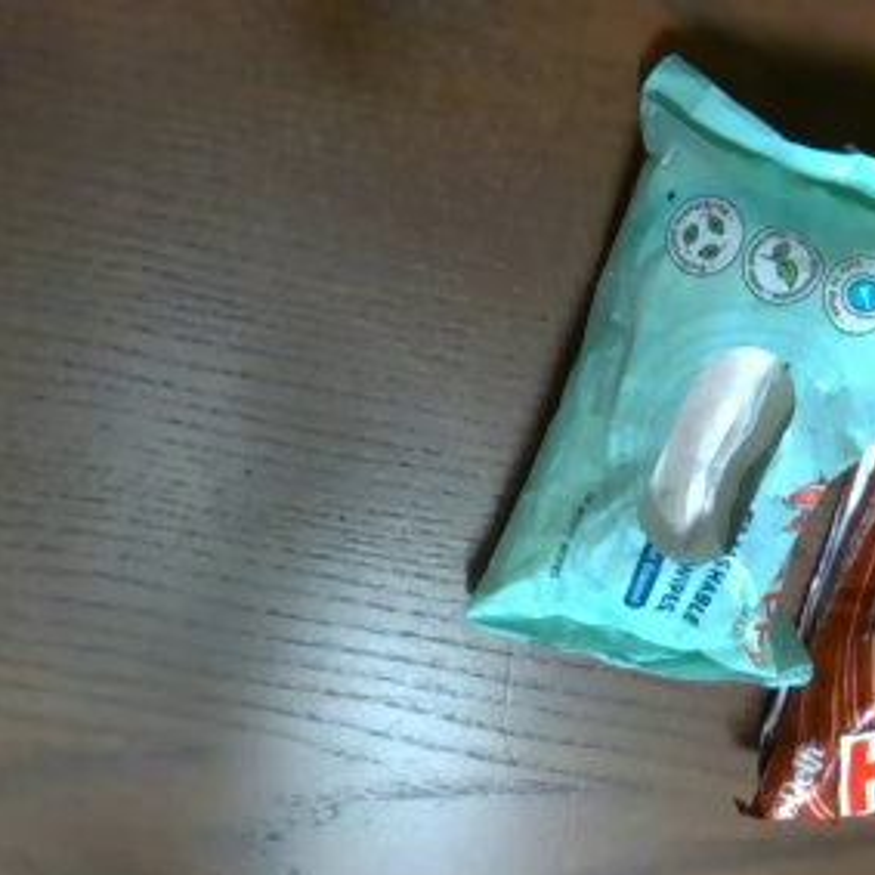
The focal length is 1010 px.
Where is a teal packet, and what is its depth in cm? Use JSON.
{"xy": [805, 279], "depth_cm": 17.9}
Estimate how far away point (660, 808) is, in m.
0.286
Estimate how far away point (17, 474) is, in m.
0.232
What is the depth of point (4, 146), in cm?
19.9
